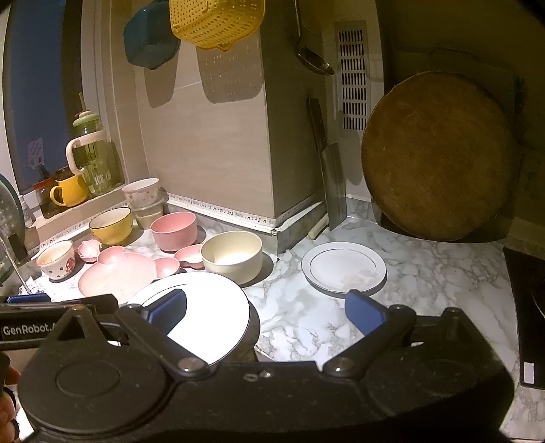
* **depth at point (320, 122) (cm):** 49.2
* **viewer distance to point (350, 284) (cm):** 40.2
* **point (300, 161) range from camera (cm):** 50.5
* **distance from camera to point (198, 343) (cm):** 31.4
* **point-to-point distance point (320, 122)–point (275, 347) (cm):** 43.5
* **point (275, 347) depth from viewpoint (cm):** 31.3
